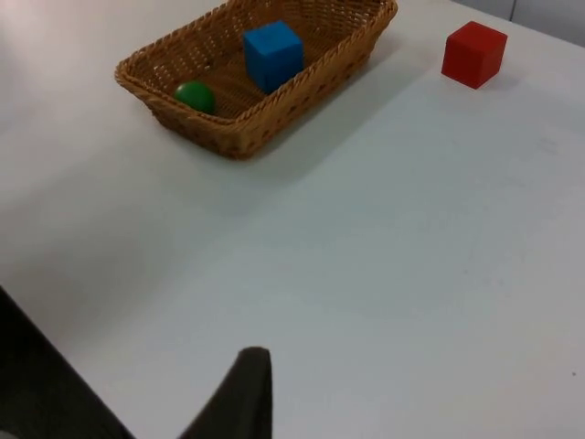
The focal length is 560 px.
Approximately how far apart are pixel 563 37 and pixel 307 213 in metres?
0.46

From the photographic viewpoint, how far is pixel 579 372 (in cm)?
41.4

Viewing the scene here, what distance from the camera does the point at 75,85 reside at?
0.69 metres

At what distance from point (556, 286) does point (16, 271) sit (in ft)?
1.52

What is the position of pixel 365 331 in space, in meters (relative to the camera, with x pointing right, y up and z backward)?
(0.058, -0.076, -0.442)

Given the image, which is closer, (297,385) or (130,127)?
(297,385)

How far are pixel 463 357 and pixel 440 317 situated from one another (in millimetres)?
37

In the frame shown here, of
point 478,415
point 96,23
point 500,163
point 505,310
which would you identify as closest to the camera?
point 478,415

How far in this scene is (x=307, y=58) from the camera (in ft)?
2.30

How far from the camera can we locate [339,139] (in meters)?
0.60

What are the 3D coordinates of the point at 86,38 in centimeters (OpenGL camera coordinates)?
(-27.7, 26.6, -76.1)

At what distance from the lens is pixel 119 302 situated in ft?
1.55

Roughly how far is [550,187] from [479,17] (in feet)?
1.09

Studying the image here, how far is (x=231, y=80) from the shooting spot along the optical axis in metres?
0.68

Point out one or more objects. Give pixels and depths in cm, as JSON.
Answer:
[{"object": "red cube", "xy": [473, 53], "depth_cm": 62.4}, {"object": "basket", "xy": [238, 142], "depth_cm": 55.4}]

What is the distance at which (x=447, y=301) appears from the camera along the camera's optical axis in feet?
1.50

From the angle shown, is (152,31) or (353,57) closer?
(353,57)

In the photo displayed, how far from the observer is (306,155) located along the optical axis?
0.59m
